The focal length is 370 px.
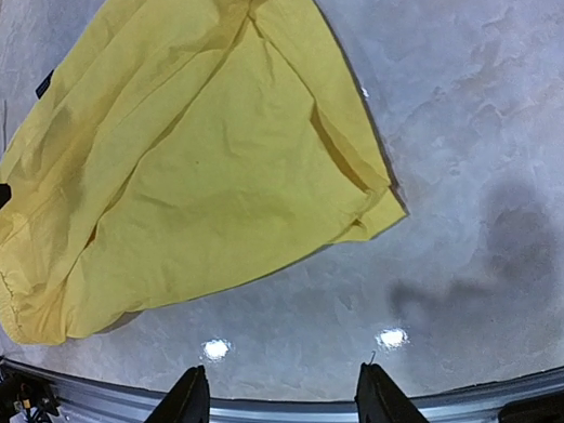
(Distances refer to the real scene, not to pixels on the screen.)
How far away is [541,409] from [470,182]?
7.55 inches

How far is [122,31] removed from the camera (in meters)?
0.272

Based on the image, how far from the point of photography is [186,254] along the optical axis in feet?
0.890

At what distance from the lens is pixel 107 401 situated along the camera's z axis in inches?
15.82

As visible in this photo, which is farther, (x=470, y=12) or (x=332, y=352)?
(x=332, y=352)

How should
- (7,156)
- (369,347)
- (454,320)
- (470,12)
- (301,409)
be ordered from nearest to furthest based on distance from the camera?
1. (470,12)
2. (454,320)
3. (369,347)
4. (301,409)
5. (7,156)

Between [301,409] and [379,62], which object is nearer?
[379,62]

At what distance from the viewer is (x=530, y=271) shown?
0.211 meters

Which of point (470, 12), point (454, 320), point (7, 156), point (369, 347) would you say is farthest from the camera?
point (7, 156)

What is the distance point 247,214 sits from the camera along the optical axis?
10.28 inches

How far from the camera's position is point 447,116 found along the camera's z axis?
218 mm

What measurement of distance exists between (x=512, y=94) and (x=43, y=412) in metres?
0.772

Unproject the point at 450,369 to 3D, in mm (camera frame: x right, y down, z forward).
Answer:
(126, 120, 241)

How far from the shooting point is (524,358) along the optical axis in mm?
219

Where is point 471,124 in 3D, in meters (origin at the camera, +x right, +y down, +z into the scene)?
(0.123, -0.055, 0.213)

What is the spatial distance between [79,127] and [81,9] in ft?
0.481

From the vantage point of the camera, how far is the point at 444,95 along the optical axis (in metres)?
0.216

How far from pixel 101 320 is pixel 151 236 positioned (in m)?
0.125

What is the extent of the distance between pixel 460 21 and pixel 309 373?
28.8 cm

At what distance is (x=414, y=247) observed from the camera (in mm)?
240

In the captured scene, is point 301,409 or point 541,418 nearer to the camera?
point 541,418

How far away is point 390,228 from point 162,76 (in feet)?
0.662

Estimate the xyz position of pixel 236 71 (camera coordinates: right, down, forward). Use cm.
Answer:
(-3.3, -10.1, 25.4)
